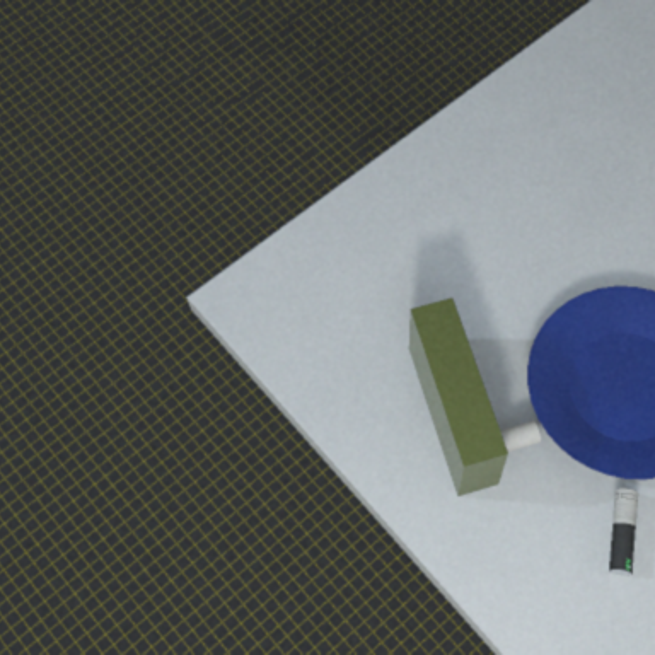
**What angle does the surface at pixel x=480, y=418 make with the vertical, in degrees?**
90

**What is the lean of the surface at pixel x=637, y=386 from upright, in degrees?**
90

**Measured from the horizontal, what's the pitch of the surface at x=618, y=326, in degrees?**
23

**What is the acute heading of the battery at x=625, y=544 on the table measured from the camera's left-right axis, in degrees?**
79

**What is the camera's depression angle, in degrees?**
66

